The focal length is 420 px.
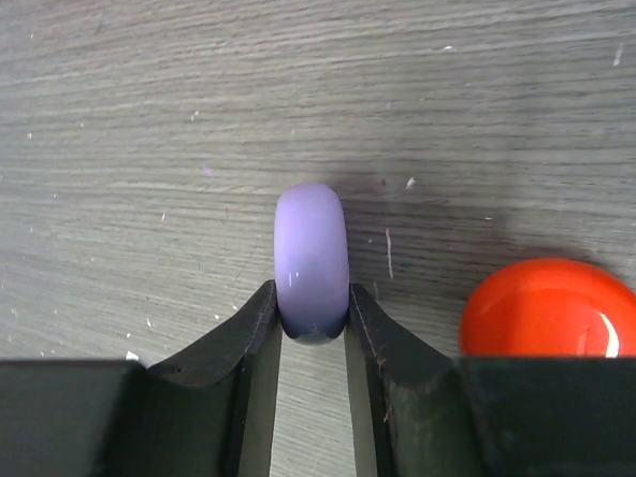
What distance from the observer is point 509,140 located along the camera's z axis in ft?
0.40

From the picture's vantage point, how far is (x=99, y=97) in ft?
0.64

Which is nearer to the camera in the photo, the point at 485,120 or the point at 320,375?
the point at 485,120

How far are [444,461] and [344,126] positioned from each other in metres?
0.12

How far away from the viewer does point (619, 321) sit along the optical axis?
0.10 m

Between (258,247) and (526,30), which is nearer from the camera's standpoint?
(526,30)

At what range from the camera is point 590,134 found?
112mm

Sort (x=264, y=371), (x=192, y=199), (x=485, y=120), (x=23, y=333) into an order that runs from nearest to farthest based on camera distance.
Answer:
(x=264, y=371)
(x=485, y=120)
(x=192, y=199)
(x=23, y=333)

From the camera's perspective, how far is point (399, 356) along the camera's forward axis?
82mm

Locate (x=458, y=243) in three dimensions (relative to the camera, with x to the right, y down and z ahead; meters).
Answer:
(0.044, 0.002, 0.133)

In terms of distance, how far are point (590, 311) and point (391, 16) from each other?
101 mm

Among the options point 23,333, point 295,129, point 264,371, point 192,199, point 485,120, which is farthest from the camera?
point 23,333

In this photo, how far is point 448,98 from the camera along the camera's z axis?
0.416 ft

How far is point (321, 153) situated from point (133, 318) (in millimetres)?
133

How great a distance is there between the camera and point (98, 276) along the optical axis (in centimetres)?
21.8

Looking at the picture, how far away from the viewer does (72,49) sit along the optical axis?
0.20 meters

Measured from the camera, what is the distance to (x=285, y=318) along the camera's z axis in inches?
4.66

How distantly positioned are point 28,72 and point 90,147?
5.8 centimetres

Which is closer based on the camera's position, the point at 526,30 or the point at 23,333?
the point at 526,30

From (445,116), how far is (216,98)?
8.9 cm

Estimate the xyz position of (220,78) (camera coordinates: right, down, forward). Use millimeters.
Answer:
(-38, -62, 163)

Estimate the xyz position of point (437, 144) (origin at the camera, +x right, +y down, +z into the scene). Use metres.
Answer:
(0.037, -0.029, 0.131)

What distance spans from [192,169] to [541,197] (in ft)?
0.43
